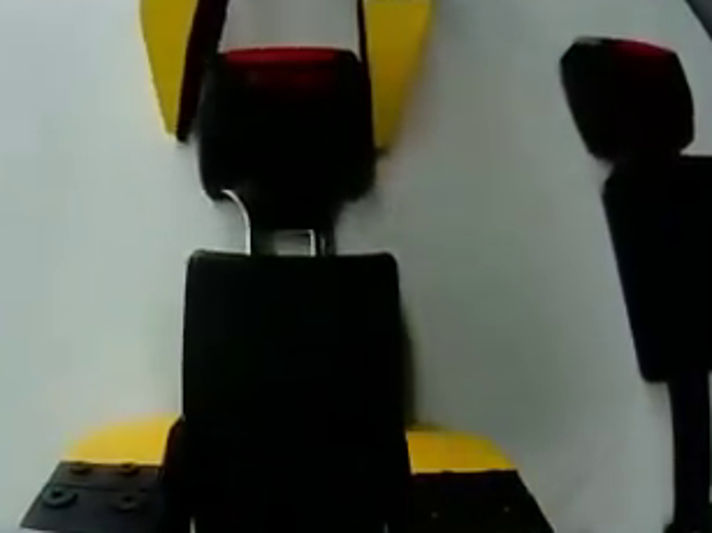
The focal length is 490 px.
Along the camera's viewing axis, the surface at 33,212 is 0.14m out.
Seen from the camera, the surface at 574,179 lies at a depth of 0.17m.
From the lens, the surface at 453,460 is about 0.09m away.
